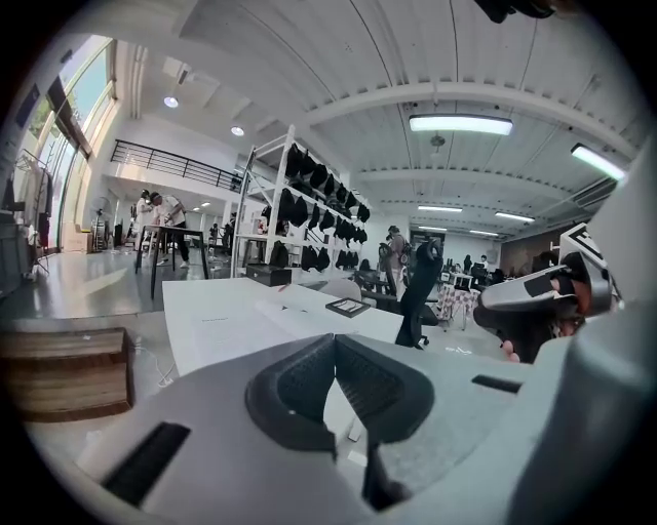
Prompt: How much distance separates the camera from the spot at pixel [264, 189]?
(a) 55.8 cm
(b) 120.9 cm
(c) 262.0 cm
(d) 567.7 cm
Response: (b) 120.9 cm

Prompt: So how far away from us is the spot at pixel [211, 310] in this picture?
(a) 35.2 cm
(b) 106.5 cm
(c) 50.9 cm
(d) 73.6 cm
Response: (a) 35.2 cm

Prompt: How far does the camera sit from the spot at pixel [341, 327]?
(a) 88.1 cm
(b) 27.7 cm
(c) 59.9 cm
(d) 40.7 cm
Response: (d) 40.7 cm

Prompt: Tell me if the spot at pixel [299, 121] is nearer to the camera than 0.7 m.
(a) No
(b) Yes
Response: (a) No

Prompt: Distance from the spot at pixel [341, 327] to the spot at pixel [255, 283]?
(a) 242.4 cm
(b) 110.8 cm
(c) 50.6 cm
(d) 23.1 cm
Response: (c) 50.6 cm

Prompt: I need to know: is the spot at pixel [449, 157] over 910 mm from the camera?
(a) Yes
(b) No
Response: (a) Yes

